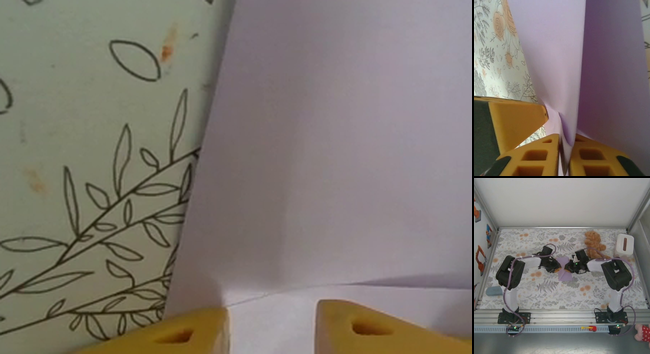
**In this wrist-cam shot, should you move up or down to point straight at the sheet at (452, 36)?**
up

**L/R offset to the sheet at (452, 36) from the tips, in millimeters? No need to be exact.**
right by 29 millimetres

